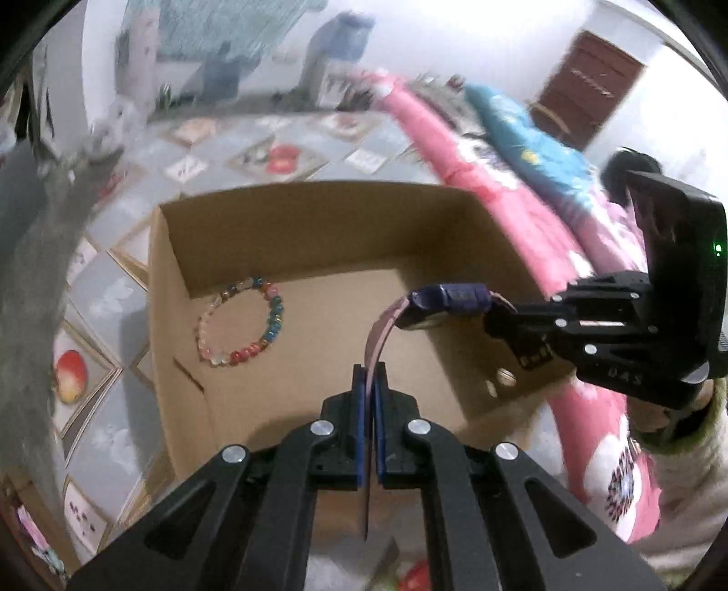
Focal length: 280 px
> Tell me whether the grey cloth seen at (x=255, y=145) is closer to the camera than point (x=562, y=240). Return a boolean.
true
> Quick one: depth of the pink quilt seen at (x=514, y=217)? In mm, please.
approx. 411 mm
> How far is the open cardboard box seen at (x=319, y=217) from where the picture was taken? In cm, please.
approx. 22 cm
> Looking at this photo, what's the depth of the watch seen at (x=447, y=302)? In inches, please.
approx. 5 in
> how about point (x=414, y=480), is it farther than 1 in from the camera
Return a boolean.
true
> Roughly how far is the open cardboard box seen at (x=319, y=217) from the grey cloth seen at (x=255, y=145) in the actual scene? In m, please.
approx. 0.27 m
